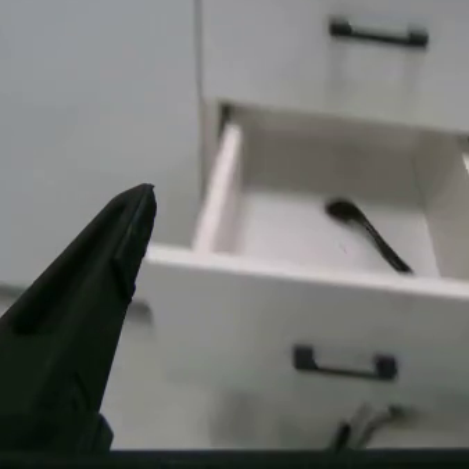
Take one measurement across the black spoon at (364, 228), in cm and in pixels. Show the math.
True span ~ 12.8 cm
Opposite edges: (331, 201), (399, 256)
Span in the image = sqrt((399 - 331)**2 + (256 - 201)**2) = 87 px
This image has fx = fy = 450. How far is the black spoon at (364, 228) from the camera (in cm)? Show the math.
Distance from the camera = focal length * true span / span in the image = 450 * 12.8 / 87 = 66.2 cm
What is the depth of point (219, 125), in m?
0.56
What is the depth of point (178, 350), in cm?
41.6
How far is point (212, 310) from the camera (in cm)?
37.0
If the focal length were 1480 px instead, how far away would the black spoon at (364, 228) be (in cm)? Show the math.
Distance from the camera = focal length * true span / span in the image = 1480 * 12.8 / 87 = 217.7 cm
